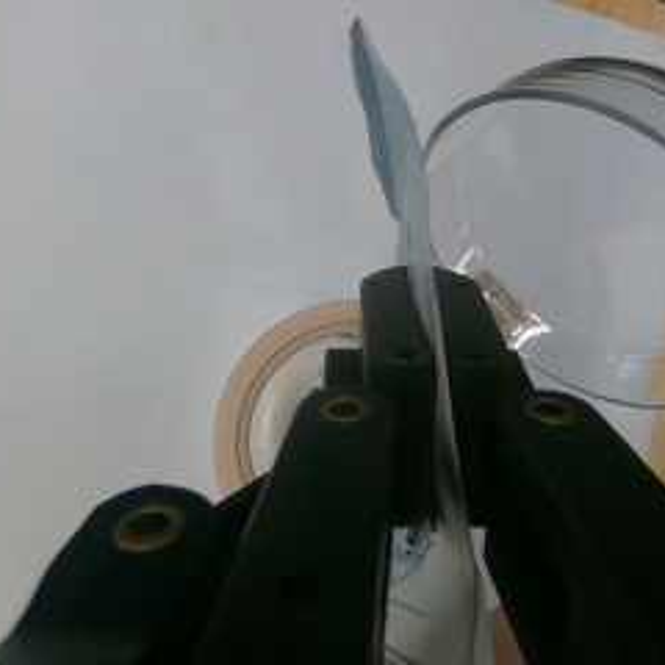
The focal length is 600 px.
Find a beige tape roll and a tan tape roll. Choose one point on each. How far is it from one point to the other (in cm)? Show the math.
Beige tape roll: at (295, 342), depth ~ 16.9 cm
Tan tape roll: at (331, 320), depth ~ 17.0 cm
Offset in the image plane ~ 1.2 cm
Depth offset = 17.0 - 16.9 = 0.1 cm
Total distance = sqrt(offset in the image plane**2 + depth offset**2) = sqrt(1.2**2 + 0.1**2) = 1.2 cm
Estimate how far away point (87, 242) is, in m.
0.256
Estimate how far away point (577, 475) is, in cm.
6.6
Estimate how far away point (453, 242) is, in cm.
15.1
